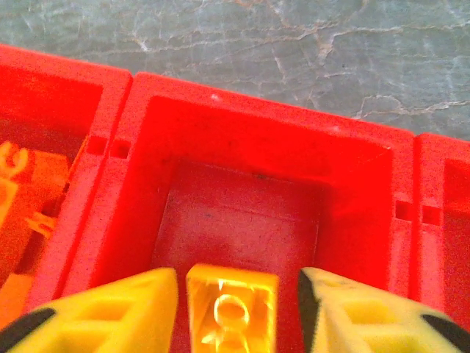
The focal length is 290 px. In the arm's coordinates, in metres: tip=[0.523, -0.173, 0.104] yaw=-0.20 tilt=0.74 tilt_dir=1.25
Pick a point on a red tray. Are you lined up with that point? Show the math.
Red tray: pixel (217, 176)
Spot straight below the gripper: (230, 280)
Error right in the image ≈ -0.003 m
Error up in the image ≈ 0.059 m
Image right, in the arm's axes = (cos(yaw), sin(yaw)) = (cos(-0.20), sin(-0.20)) = (0.980, -0.199)
Image up, in the arm's axes = (-sin(yaw), cos(yaw)) = (0.199, 0.980)
Move = error right * image right + error up * image up = -0.003 * (0.980, -0.199) + 0.059 * (0.199, 0.980) = (0.009, 0.058) m
New position = tip + move = (0.523, -0.173) + (0.009, 0.058) = (0.532, -0.115) m
Distance to move = sqrt(0.009^2 + 0.058^2) = 0.059 m
Lined up (within 0.02 m)? 0.059 >= 0.02, so no
